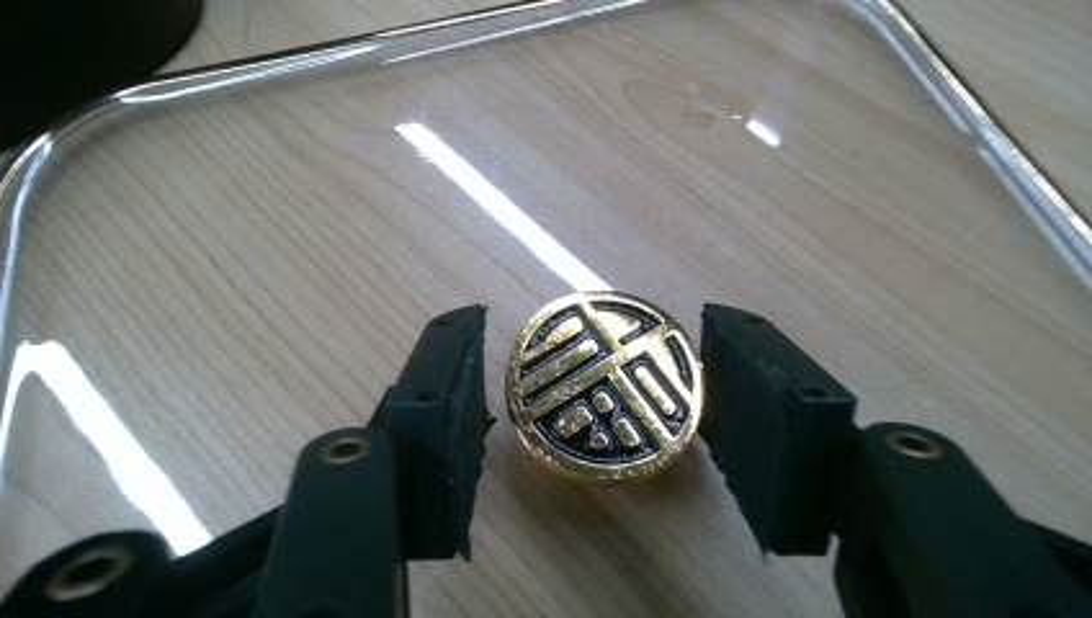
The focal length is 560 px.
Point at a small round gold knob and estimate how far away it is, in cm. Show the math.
Position in the image: (603, 387)
Opposite edges: (506, 386), (701, 386)
Span in the image = 701 − 506 = 195 px
Actual span ≈ 2.8 cm
Distance from the camera = focal length × actual span ÷ span in the image = 560 × 2.8 ÷ 195 = 8.0 cm
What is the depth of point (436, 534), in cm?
7.2
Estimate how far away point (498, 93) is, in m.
0.161
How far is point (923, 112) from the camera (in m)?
0.157
